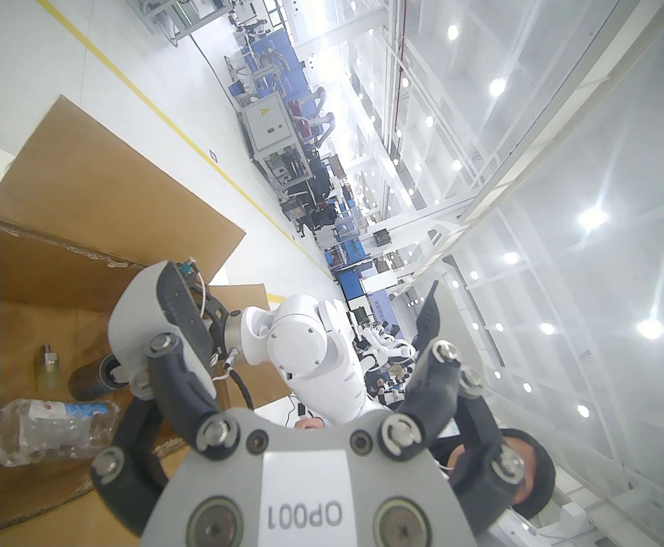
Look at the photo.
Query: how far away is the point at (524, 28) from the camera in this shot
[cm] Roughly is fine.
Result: 337 cm
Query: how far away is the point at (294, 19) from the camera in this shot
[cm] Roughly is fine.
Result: 536 cm
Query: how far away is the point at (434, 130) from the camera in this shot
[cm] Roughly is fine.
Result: 644 cm
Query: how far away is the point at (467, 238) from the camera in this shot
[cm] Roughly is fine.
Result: 753 cm
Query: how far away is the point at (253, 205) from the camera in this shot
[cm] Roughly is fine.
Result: 345 cm
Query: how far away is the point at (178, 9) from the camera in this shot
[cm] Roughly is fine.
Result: 244 cm
